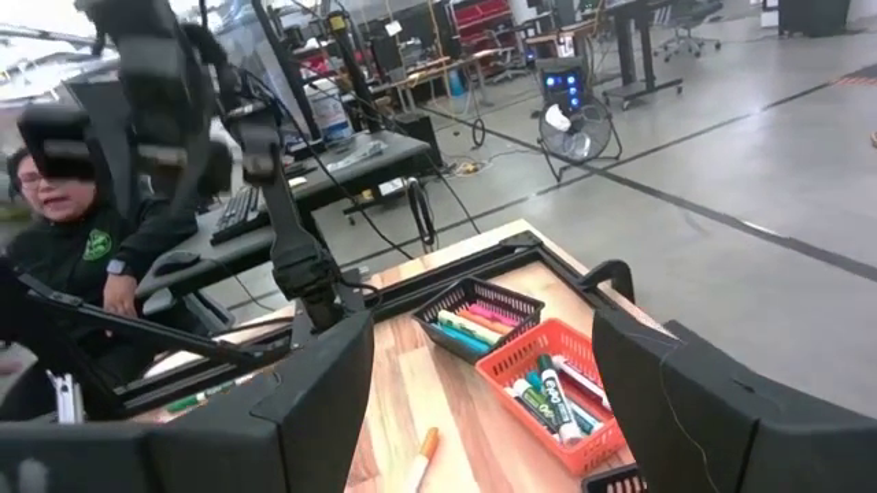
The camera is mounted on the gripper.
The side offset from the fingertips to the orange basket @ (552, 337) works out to 0.120 m to the right.
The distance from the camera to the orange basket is 0.513 m.
